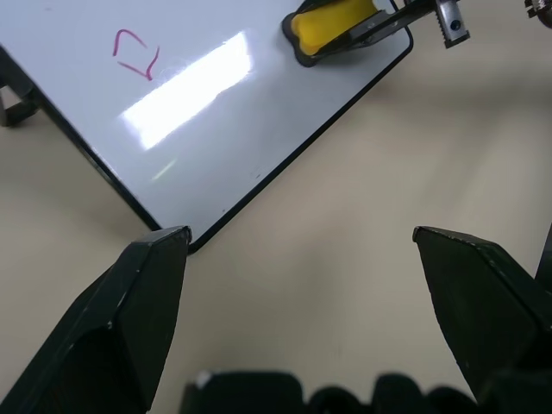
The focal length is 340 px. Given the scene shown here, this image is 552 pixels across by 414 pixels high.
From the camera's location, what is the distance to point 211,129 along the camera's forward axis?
19.2 cm

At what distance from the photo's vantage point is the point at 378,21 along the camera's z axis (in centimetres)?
20.4

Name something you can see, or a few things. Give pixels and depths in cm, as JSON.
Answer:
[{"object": "scribble", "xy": [136, 53], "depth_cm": 17.4}]

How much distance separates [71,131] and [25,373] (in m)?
0.135

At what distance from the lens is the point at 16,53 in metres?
0.149

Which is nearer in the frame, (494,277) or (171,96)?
(494,277)

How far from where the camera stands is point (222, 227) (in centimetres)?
19.1

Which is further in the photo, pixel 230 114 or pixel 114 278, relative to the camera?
pixel 230 114

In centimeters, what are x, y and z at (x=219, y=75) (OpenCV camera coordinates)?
(-3.2, -7.7, 19.7)

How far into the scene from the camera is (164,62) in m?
0.181

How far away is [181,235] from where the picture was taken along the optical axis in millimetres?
98

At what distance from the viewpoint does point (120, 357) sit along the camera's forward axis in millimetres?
60

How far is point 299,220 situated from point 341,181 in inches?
1.70

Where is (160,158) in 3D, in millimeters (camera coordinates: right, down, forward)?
(-60, -26, 177)

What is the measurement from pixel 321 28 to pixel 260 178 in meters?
0.106

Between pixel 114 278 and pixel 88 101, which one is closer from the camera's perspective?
pixel 114 278

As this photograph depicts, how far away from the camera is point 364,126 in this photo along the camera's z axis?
25.7 cm

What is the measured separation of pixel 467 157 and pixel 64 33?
0.871ft
